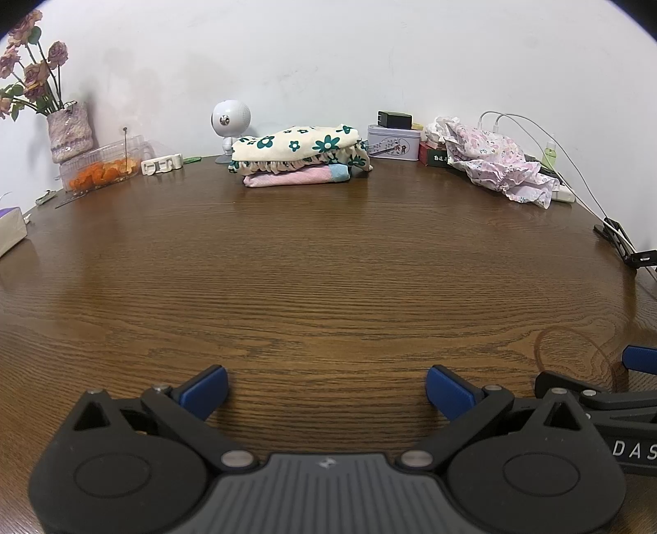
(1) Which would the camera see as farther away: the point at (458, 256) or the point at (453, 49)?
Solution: The point at (453, 49).
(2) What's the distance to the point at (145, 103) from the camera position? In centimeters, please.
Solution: 55 centimetres.
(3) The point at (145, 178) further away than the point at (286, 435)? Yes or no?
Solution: Yes.
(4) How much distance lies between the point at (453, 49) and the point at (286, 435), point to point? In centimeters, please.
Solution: 74 centimetres.
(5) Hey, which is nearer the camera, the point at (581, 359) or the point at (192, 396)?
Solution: The point at (192, 396).
